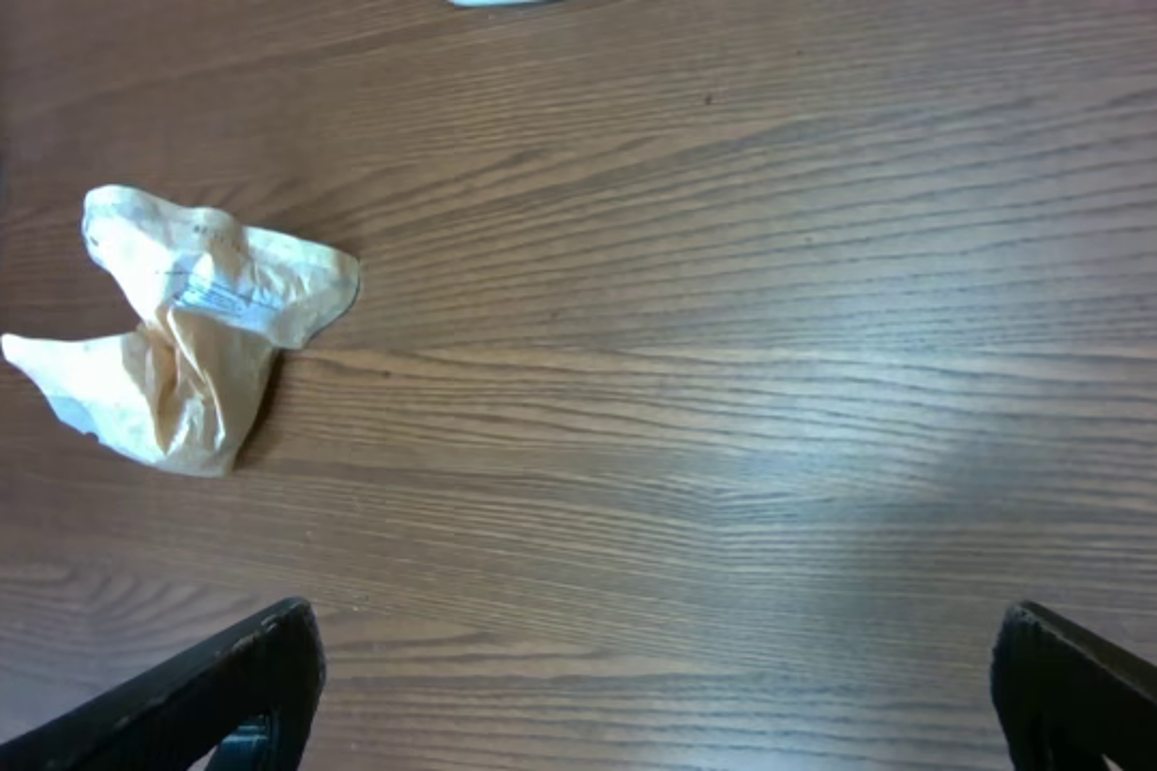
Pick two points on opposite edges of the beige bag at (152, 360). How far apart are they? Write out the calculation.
True size ≈ 16.6 cm
Edges: (104, 441), (235, 222)
Size in the image = √((235 - 104)² + (441 - 222)²) = 255 px
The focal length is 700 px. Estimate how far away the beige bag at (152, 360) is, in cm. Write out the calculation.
Distance = focal length × true size / size in the image = 700 × 16.6 / 255 = 45.6 cm
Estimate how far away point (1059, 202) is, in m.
0.32
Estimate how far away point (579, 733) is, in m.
0.38
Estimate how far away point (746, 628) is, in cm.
35.1
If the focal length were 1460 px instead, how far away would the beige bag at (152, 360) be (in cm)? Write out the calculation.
Distance = focal length × true size / size in the image = 1460 × 16.6 / 255 = 95.0 cm
